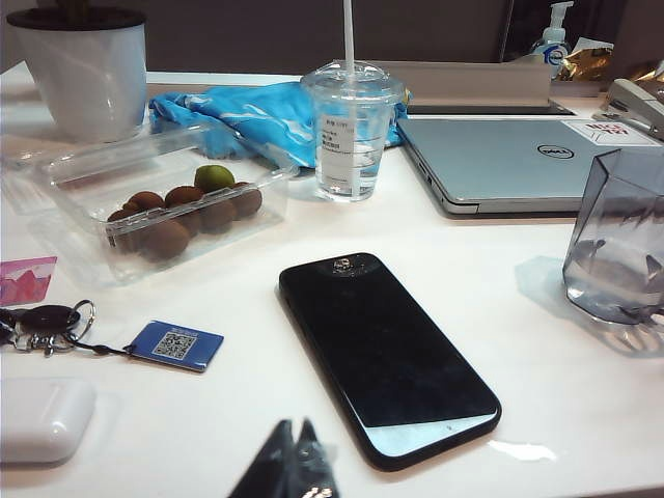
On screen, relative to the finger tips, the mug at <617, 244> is higher.
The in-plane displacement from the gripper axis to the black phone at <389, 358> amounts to 37 millimetres right and 113 millimetres down.
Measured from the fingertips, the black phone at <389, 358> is 191 millimetres away.
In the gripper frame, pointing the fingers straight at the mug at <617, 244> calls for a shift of 184 millimetres right and 64 millimetres down.
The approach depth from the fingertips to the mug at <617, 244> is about 203 millimetres.
